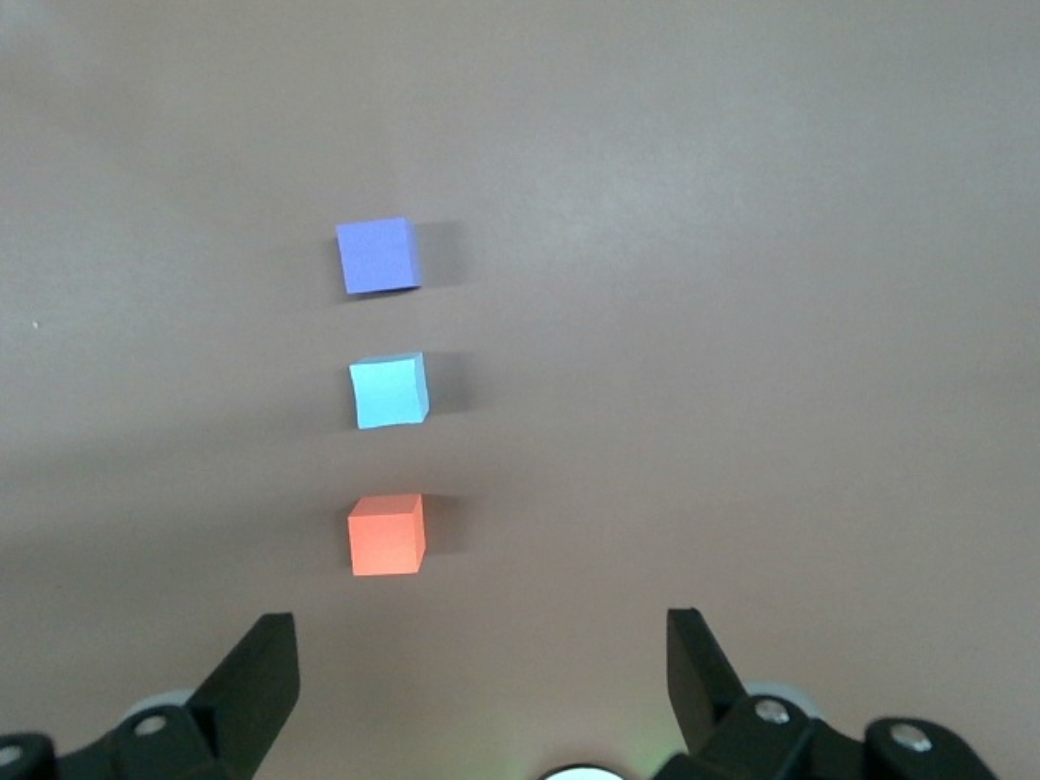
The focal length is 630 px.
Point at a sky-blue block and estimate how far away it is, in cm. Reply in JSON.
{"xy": [392, 394], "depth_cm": 56.5}
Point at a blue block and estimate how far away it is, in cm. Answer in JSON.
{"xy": [377, 251], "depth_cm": 54.5}
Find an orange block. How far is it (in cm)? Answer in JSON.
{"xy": [384, 524], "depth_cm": 59.2}
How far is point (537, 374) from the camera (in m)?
0.63
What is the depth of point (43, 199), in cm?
58.8
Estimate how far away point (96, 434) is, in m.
0.63
